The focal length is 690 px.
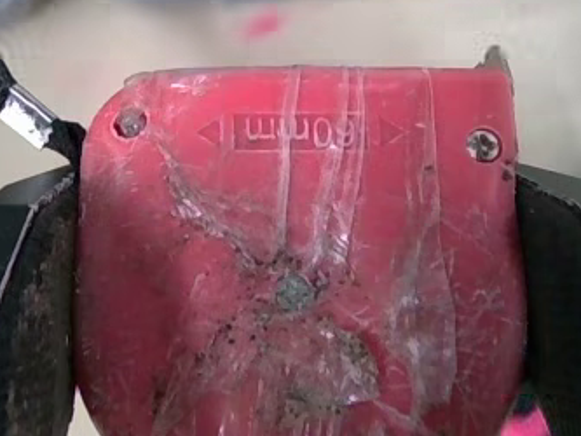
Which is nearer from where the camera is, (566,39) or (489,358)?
(489,358)

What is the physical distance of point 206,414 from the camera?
0.270 feet

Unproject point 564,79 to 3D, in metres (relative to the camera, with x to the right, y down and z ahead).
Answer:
(0.064, -0.033, 0.163)

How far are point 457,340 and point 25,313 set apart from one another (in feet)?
0.16

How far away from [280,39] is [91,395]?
9.5 cm

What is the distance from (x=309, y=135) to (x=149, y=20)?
0.08 metres

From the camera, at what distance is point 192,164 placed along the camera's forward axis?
0.09 meters

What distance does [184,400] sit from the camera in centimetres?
8.3

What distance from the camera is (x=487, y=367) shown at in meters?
0.09

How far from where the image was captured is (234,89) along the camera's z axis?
0.294 ft

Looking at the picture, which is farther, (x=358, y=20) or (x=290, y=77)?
(x=358, y=20)

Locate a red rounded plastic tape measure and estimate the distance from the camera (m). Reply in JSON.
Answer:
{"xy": [299, 300], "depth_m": 0.084}

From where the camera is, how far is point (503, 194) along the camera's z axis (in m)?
0.09

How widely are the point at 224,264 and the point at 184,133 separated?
0.058 feet

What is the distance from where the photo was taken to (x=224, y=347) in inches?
3.26

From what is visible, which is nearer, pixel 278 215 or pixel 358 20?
pixel 278 215

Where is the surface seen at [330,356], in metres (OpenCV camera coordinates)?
(0.004, 0.016, 0.083)

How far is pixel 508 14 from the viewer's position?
161mm
